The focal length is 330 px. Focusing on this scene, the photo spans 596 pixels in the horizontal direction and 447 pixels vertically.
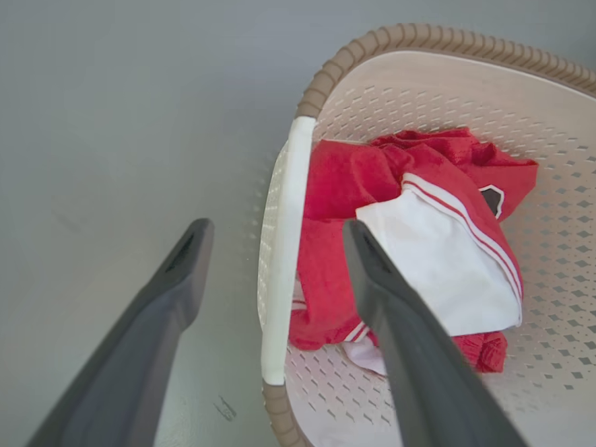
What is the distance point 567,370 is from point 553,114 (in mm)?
179

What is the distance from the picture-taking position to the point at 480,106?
23.4 cm

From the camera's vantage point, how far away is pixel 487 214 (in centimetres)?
24.9

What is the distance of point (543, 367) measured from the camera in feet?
0.831

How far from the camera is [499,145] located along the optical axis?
0.904 feet

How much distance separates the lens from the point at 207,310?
26.9 centimetres

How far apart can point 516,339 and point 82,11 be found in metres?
0.432

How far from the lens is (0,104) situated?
0.709 feet

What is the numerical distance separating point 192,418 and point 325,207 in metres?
0.205

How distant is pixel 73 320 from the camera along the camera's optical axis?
23.6cm

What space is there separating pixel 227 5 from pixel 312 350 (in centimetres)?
28.8

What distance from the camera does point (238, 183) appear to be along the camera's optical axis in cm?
27.4

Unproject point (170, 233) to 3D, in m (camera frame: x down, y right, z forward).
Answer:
(0.008, -0.104, 0.260)

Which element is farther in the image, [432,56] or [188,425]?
[188,425]

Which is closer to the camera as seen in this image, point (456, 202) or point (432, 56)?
point (432, 56)

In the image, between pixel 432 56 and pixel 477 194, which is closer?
pixel 432 56

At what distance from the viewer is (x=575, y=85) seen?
0.667 ft

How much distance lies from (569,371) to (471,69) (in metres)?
0.219

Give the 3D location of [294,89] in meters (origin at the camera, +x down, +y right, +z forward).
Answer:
(-0.119, -0.003, 0.287)

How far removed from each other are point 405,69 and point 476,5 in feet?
0.825

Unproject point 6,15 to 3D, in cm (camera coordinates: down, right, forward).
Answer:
(-15.8, -22.0, 21.4)
